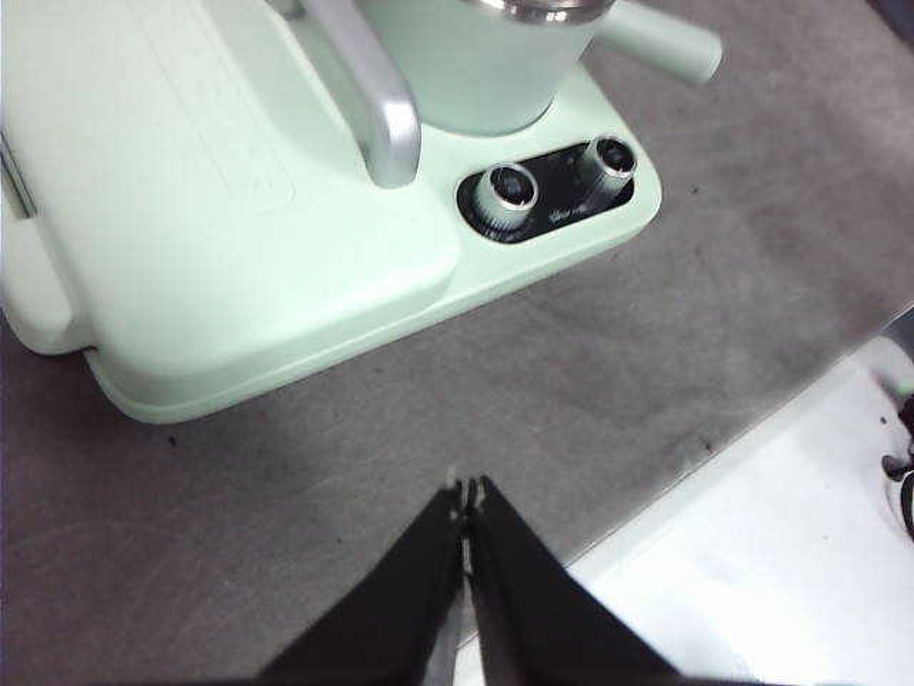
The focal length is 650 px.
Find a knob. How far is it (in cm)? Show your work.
Position in the image: (506, 193)
Edge pixels: (486, 225), (522, 167)
Size in pixels = √((522 − 486)² + (225 − 167)²) = 68 px
Physical size ≈ 3.9 cm
Distance = focal length × physical size / size in pixels = 650 × 3.9 / 68 = 37.3 cm
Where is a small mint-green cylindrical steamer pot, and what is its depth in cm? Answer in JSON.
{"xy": [483, 63], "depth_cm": 34.4}
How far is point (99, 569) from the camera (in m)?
0.28
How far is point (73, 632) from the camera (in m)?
0.27
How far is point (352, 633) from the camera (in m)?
0.07
